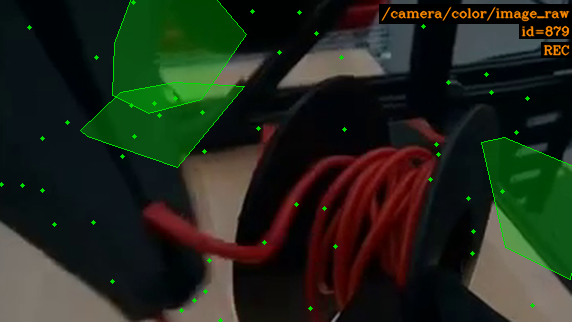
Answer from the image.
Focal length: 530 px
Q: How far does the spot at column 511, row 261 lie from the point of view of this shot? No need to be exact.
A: 39 cm
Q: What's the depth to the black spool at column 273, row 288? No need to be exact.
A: 12 cm
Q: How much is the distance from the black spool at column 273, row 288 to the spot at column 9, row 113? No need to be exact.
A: 6 cm
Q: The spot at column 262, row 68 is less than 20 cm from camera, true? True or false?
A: False
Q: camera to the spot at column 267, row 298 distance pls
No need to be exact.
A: 11 cm
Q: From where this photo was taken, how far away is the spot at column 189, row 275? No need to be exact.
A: 9 cm
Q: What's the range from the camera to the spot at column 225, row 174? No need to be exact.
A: 50 cm
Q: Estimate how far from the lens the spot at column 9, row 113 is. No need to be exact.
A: 9 cm
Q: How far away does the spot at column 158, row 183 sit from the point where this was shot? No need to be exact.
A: 9 cm
